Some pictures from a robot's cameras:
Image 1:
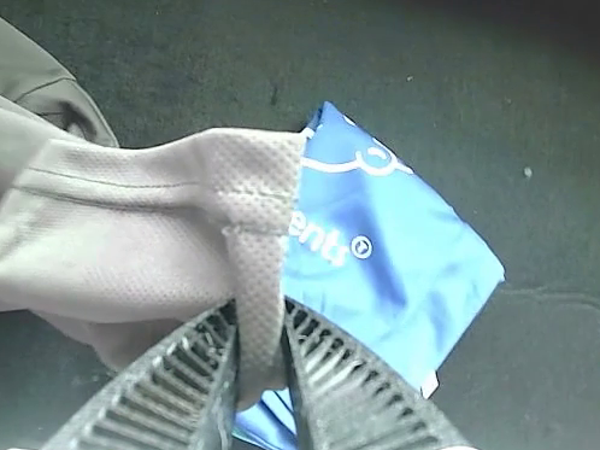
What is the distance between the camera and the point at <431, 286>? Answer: 34.4 centimeters
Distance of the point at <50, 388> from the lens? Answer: 29.6 centimeters
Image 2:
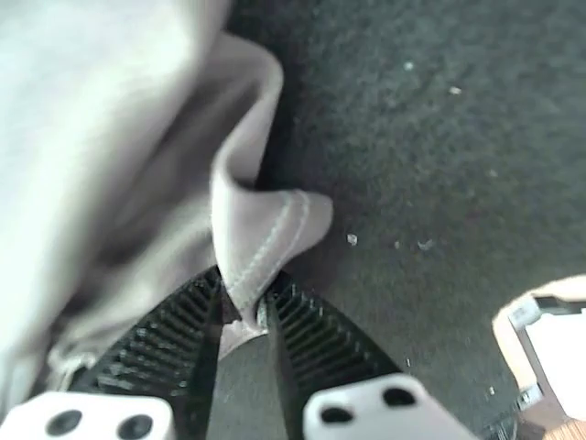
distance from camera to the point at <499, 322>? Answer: 14.4 centimeters
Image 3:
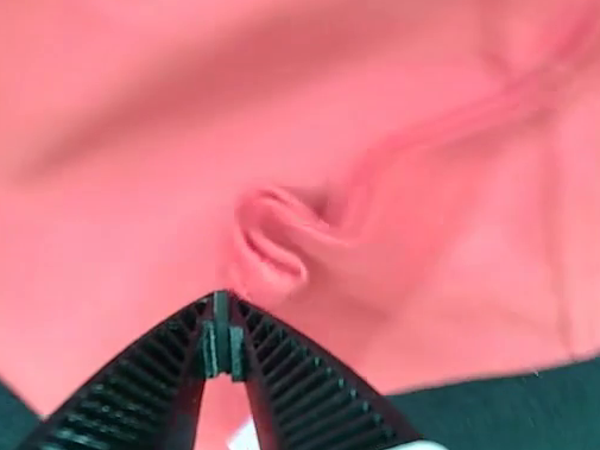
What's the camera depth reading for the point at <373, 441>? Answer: 8.8 centimeters
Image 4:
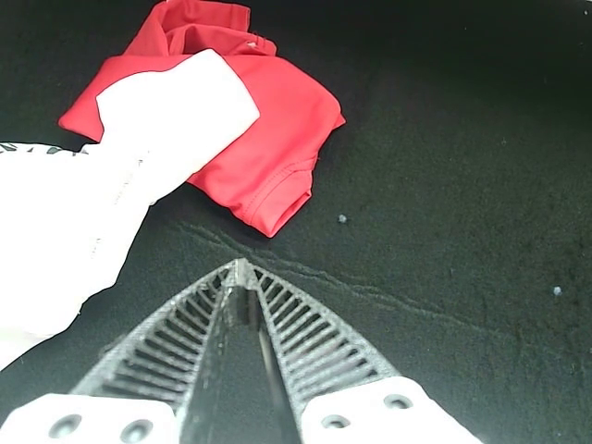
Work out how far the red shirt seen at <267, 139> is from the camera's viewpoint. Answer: 35.0 centimeters
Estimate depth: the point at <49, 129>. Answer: 47.3 centimeters
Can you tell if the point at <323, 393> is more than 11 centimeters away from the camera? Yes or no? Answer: no
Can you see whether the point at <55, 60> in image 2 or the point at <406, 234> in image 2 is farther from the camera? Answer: the point at <406, 234> in image 2
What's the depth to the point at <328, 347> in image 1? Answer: 11.1 centimeters
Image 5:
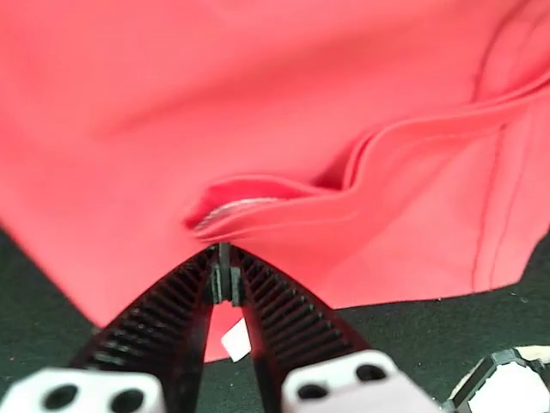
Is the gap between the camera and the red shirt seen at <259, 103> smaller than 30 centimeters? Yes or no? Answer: yes
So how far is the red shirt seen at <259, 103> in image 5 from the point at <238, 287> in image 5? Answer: 6.3 centimeters
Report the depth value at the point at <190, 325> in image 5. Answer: 9.8 centimeters
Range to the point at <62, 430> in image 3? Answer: 8.5 centimeters
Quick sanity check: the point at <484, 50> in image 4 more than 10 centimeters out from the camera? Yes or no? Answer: yes
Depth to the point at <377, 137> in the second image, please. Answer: 11.0 centimeters
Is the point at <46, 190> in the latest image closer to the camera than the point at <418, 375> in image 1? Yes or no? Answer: yes
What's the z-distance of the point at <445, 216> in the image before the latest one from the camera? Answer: 33.2 centimeters
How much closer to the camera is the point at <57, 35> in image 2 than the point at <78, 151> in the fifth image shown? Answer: 5.0 centimeters
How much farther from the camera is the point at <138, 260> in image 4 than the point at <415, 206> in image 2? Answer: 28.0 centimeters
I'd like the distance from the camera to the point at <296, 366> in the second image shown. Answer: 9.1 centimeters
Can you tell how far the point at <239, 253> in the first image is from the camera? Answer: 11.6 centimeters
